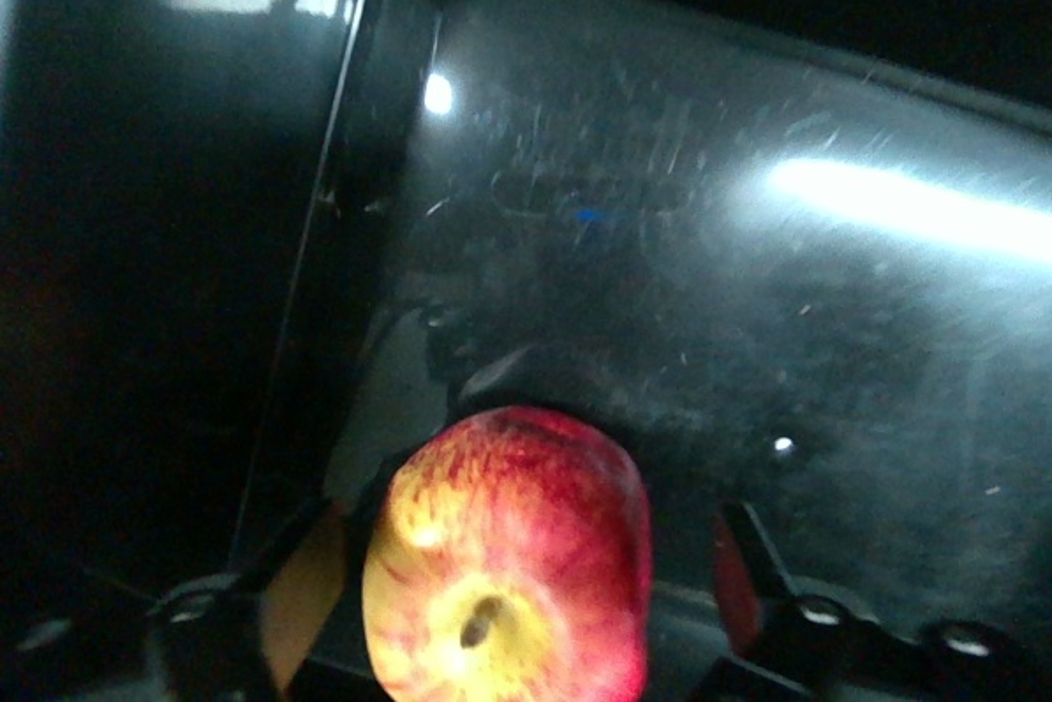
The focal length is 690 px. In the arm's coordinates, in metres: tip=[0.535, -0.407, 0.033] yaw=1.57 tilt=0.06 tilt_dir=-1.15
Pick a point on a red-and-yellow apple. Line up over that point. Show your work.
Red-and-yellow apple: pixel (510, 560)
Where the gripper would land: (526, 544)
Offset right in the picture: about 0.002 m
Offset up in the picture: about 0.016 m, ignoring height (the point only appears below the landing spot because of the viewpoint)
Picture right, in the arm's axes = (cos(yaw), sin(yaw)) = (cos(1.57), sin(1.57)) = (0.001, 1.000)
Picture up, in the arm's axes = (-sin(yaw), cos(yaw)) = (-1.000, 0.001)
Move = offset right * picture right + offset up * picture up = 0.002 * (0.001, 1.000) + 0.016 * (-1.000, 0.001) = (-0.016, 0.002) m
Goal = tip + move = (0.535, -0.407) + (-0.016, 0.002) = (0.519, -0.405) m
Distance to move = sqrt((-0.016)^2 + 0.002^2) = 0.016 m
Lined up already (within 0.02 m)? 0.016 < 0.02, so yes
